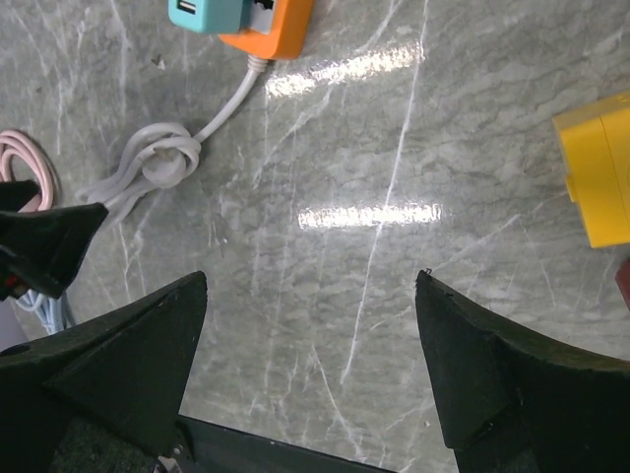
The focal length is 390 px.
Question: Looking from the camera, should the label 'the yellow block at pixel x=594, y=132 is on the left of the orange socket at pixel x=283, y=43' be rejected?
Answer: yes

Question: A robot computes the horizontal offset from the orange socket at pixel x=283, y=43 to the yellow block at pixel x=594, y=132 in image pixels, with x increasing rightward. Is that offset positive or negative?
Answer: positive

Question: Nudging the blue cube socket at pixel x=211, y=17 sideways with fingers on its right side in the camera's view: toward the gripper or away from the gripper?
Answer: away from the gripper

